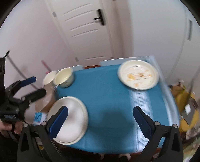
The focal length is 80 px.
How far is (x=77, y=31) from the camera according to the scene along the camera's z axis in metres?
1.036

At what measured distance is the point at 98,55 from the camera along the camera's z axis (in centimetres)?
143.6

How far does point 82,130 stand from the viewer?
0.751 ft

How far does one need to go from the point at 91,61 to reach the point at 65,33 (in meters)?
0.808

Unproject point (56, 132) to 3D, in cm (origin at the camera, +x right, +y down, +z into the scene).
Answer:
(-4.9, 5.4, 6.5)

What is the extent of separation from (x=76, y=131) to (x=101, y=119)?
0.104 metres

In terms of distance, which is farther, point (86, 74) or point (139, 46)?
point (139, 46)

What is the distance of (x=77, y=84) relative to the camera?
384 millimetres

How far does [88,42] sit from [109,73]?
44.56 inches

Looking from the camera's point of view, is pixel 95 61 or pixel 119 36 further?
pixel 95 61

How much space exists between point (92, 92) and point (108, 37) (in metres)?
1.167

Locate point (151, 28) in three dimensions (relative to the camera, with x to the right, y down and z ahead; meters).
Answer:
(0.373, -0.402, 0.341)

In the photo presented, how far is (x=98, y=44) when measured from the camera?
1.248 meters

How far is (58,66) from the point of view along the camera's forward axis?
1.068m

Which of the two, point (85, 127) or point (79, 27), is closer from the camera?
point (85, 127)

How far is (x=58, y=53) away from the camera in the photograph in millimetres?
1050

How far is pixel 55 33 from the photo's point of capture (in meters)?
0.902
